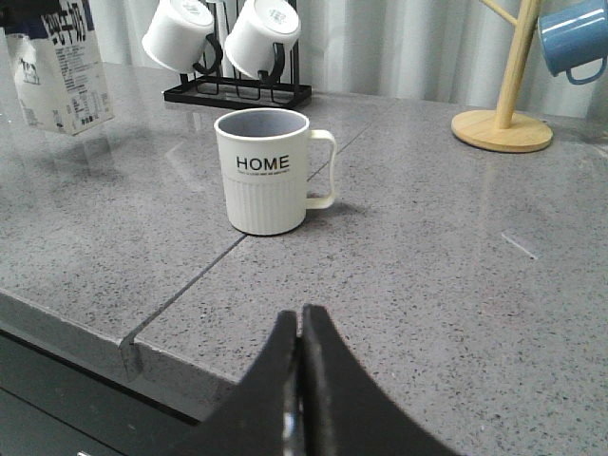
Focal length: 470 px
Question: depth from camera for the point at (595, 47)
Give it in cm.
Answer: 51.1 cm.

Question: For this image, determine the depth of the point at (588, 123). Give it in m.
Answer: 0.663 m.

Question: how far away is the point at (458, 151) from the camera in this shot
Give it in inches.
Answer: 23.2 in.

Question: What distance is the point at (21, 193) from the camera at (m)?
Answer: 0.513 m.

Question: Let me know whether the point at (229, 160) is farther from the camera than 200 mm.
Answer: Yes.

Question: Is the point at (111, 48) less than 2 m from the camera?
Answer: Yes.

